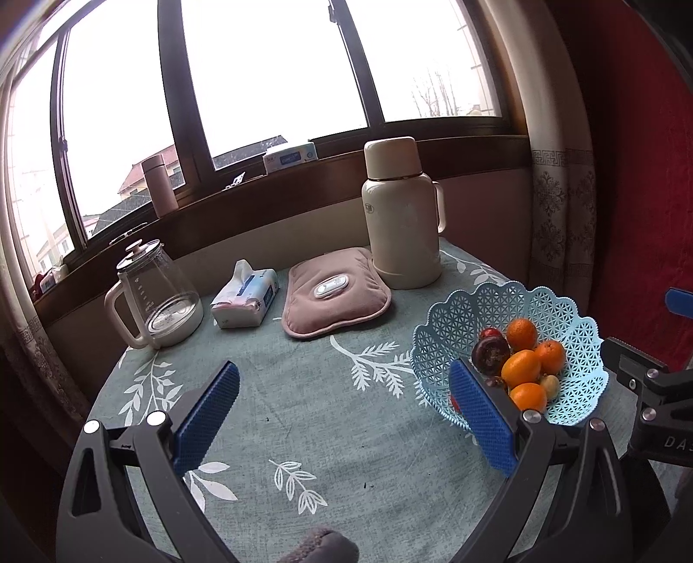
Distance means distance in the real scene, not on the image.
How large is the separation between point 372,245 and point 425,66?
69.6 cm

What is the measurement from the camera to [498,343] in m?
0.245

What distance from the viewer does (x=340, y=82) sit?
62.3 cm

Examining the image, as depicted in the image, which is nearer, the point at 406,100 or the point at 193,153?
the point at 193,153

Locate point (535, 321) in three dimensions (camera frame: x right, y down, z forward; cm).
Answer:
(23.9, 4.4, 26.8)

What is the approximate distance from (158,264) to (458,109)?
0.968 meters

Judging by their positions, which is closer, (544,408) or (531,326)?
(544,408)

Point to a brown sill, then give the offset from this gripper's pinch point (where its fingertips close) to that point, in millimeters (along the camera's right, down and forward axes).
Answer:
(302, 173), offset (-96, -299, 451)

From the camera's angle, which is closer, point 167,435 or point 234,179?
point 167,435

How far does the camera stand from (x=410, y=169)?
14.61 inches

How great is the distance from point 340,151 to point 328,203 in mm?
193

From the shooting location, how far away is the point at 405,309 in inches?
15.34

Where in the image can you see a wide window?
(277, 78)

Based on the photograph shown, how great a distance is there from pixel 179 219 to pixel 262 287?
318 millimetres

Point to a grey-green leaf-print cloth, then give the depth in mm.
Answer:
(302,411), 275 mm

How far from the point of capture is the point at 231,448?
0.786 ft

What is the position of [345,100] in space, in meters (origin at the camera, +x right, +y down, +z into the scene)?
(0.006, -0.550, 0.654)

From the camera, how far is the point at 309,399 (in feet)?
0.948

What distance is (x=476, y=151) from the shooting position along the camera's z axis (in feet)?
2.107

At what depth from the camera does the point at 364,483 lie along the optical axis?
188 mm
